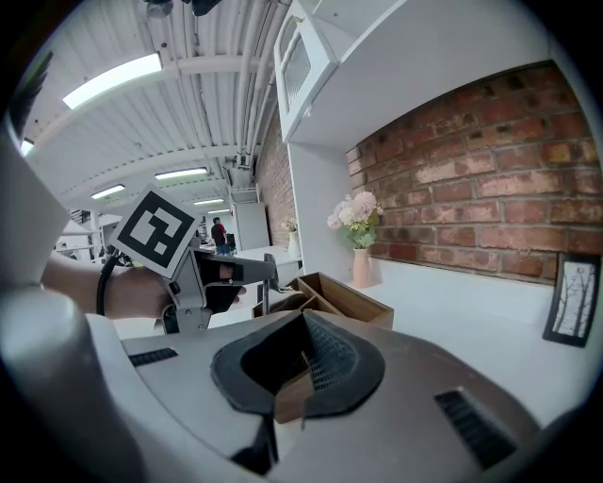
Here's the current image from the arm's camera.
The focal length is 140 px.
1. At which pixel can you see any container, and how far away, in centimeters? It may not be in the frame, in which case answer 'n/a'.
column 332, row 290, 27.0 cm
